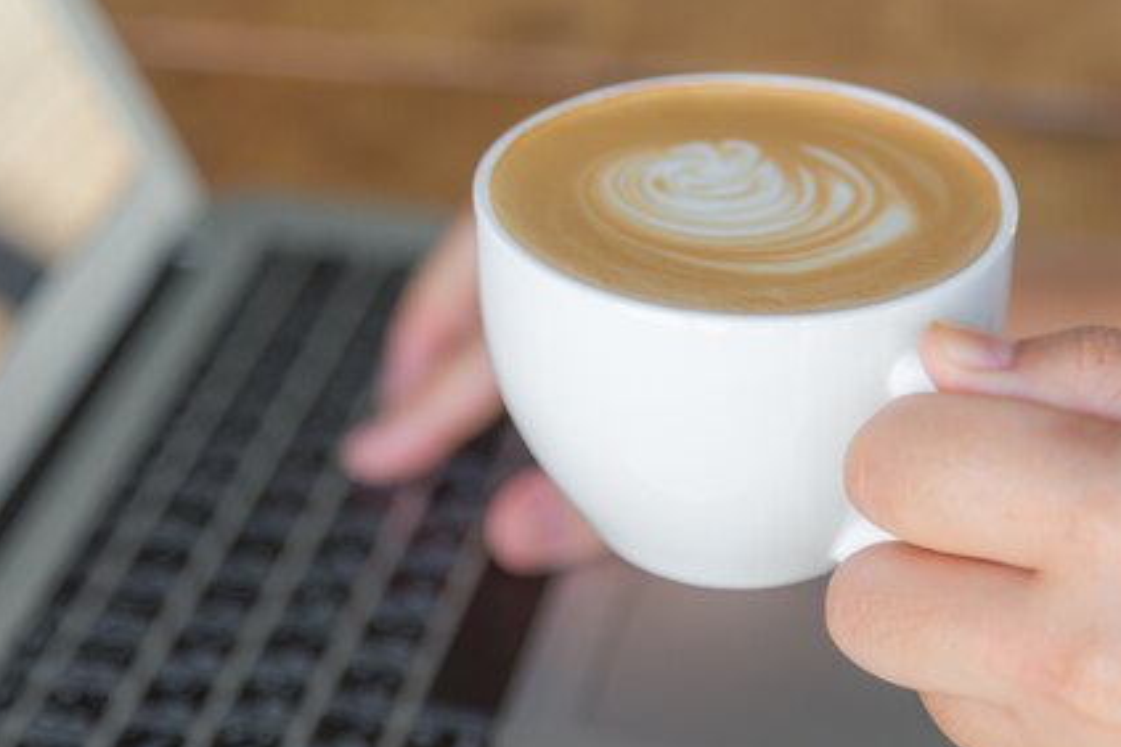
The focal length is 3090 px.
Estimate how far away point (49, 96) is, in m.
0.792
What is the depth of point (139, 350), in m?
0.789
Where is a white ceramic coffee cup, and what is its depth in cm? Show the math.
Pixel: (711, 388)
Opposite edges: (510, 409), (997, 324)
Size in pixels = √((997 - 510)² + (409 - 324)²) = 494 px
Actual size ≈ 8.6 cm
Distance from the camera = focal length × actual size / size in pixels = 3090 × 8.6 / 494 = 53.8 cm
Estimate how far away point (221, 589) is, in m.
0.696
